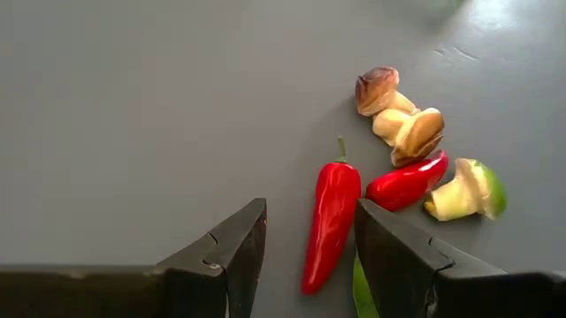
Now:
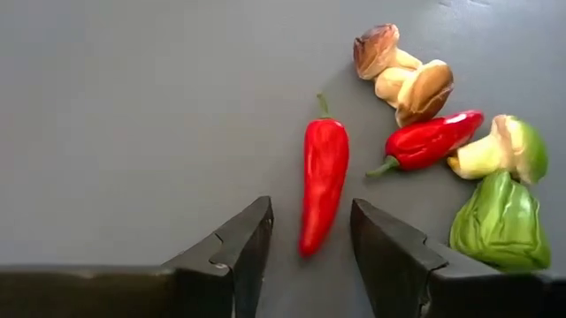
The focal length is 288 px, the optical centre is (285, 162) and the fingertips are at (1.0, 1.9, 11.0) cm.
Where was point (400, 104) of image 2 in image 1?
[397, 146]
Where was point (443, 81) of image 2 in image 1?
[436, 129]
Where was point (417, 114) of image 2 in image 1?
[412, 157]
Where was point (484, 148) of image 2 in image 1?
[454, 192]
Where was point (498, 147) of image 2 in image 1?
[466, 191]
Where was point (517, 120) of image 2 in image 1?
[480, 166]
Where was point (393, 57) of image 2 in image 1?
[392, 99]
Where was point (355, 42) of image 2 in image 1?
[358, 81]
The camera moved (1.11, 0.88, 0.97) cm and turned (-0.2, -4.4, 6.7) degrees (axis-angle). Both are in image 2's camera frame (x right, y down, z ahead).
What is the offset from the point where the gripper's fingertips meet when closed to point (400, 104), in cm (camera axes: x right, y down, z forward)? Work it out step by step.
In image 1: (397, 146)
Lens distortion: small
With the camera's turn undone = (397, 146) rotated by (0.2, 4.4, -6.7) degrees = (420, 130)
Shift in y = 130 − 104 = 26 px
Pixels from centre = 130 − 162 = -32 px
Depth = (focal length × move down − pixels from centre × move ahead) ÷ shift = (288 × 0.88 − (-32) × 0.97) ÷ 26 = (253.44 − (-31.04)) ÷ 26 = 284.48 ÷ 26 = 10.9 cm
Right of the camera = (x − centre x) × depth ÷ focal length = (400 − 285) × 10.9 ÷ 288 = 4.4 cm
Down from the camera = (y − centre y) × depth ÷ focal length = (104 − 162) × 10.9 ÷ 288 = -2.2 cm
From the fingertips = (right, down, depth) − fingertips = (4.4, -2.2, 10.9) − (1.0, 1.9, 11.0) = (3.4, -4.1, -0.1) cm
Between the fingers? no
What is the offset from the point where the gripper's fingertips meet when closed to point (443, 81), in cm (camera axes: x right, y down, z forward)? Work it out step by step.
In image 1: (436, 129)
Lens distortion: small
With the camera's turn undone = (436, 129) rotated by (0.2, 4.4, -6.7) degrees = (460, 107)
Shift in y = 107 − 81 = 26 px
Pixels from centre = 107 − 162 = -55 px
Depth = (focal length × move down − pixels from centre × move ahead) ÷ shift = (288 × 0.88 − (-55) × 0.97) ÷ 26 = (253.44 − (-53.35)) ÷ 26 = 306.79 ÷ 26 = 11.8 cm
Right of the camera = (x − centre x) × depth ÷ focal length = (443 − 285) × 11.8 ÷ 288 = 6.5 cm
Down from the camera = (y − centre y) × depth ÷ focal length = (81 − 162) × 11.8 ÷ 288 = -3.3 cm
From the fingertips = (right, down, depth) − fingertips = (6.5, -3.3, 11.8) − (1.0, 1.9, 11.0) = (5.5, -5.2, 0.8) cm
Between the fingers? no
